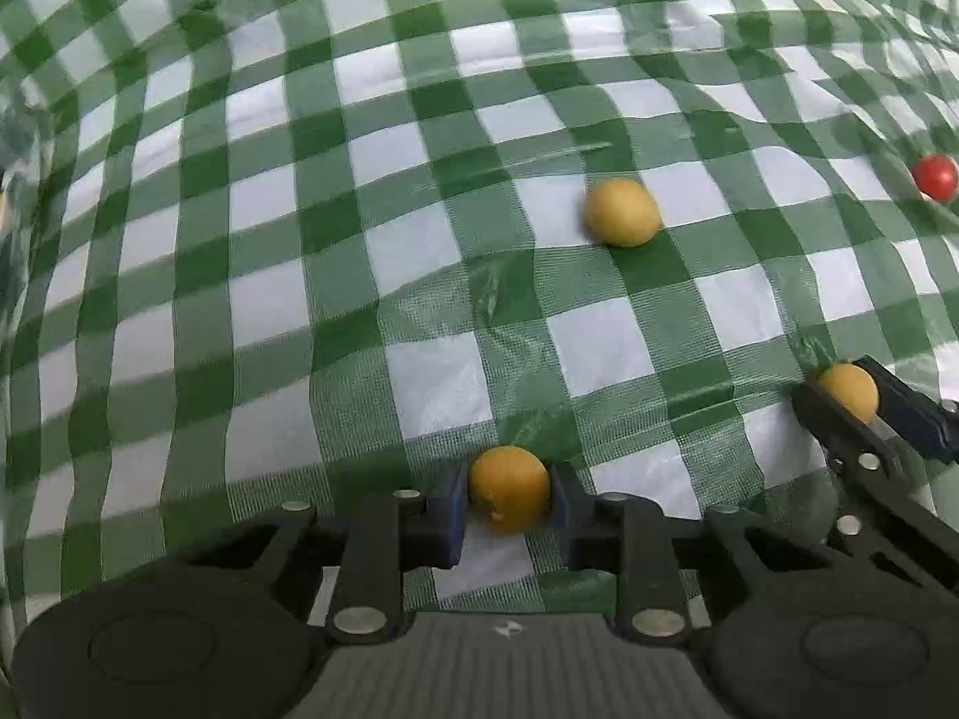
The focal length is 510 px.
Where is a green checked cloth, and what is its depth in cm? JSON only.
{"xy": [300, 145], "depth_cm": 21.1}
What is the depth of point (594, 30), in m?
0.23
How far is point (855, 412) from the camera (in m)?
0.16
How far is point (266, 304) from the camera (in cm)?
17.9
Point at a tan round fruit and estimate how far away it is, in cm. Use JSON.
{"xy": [619, 213], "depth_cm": 18.4}
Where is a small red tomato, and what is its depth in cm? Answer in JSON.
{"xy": [933, 176], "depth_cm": 20.4}
